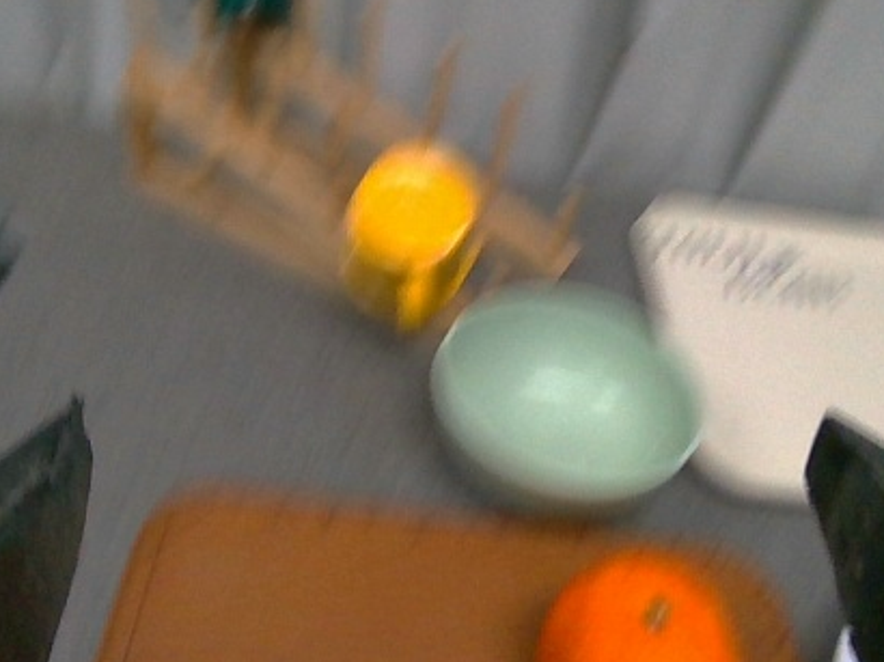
> side-to-side offset of the brown wooden board at (292, 641) from fingertips
[A] left by 39mm [B] right by 39mm
A
> Which way is the orange at (637, 658) from the fingertips, left or right, and how far?
[A] left by 92mm [B] right by 92mm
B
> Report fingertip-to-yellow mug range.
[A] 193mm [B] 376mm [C] 99mm [D] 51mm
B
> Depth reading at the brown wooden board at (292, 641)?
[A] 1395mm [B] 360mm [C] 183mm [D] 709mm
B
> Tell me the along-axis distance from the gripper's tips to the orange at (637, 658).
[A] 85mm [B] 124mm
B
